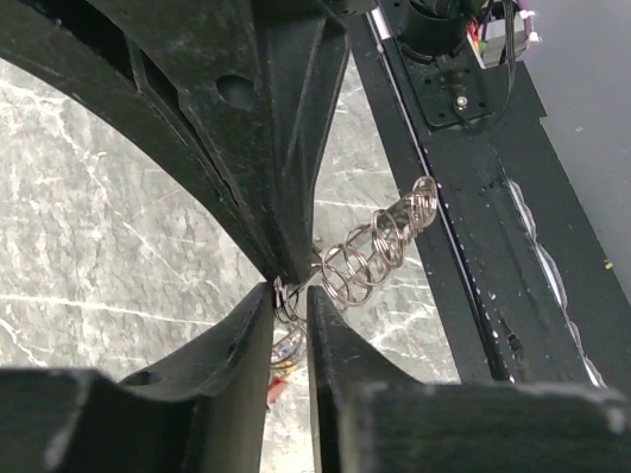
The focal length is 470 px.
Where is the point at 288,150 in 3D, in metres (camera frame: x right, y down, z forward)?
(-0.007, -0.023, 0.122)

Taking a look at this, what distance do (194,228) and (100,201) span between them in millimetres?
104

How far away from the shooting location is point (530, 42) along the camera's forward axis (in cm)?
47.1

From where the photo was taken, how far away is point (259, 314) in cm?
11.5

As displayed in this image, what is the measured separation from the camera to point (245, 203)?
0.117m

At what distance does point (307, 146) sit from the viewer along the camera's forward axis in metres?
0.142

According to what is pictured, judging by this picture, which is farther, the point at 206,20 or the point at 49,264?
the point at 49,264

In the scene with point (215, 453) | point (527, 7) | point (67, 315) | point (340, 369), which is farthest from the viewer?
point (527, 7)

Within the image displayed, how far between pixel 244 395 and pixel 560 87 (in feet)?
1.581

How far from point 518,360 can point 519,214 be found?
129 mm

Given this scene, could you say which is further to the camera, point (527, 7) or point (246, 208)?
point (527, 7)

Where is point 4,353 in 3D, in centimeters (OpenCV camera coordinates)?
(-28.8, 10.8, 42.1)

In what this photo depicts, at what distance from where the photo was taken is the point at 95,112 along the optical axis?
0.314 ft

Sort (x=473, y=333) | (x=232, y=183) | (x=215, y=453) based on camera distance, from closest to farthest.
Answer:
(x=215, y=453) < (x=232, y=183) < (x=473, y=333)

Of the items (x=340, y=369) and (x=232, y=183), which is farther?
(x=232, y=183)

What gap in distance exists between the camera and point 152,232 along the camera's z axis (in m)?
0.446

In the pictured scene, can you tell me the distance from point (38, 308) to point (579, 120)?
0.543 m

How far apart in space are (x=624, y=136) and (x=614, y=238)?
0.103m

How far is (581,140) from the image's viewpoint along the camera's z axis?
43.8 centimetres

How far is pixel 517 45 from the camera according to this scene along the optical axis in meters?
0.469

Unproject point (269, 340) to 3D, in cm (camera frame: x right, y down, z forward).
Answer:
(-1.3, 2.9, 12.9)

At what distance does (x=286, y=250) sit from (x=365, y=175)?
32.5cm

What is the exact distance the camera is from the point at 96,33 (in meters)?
0.077
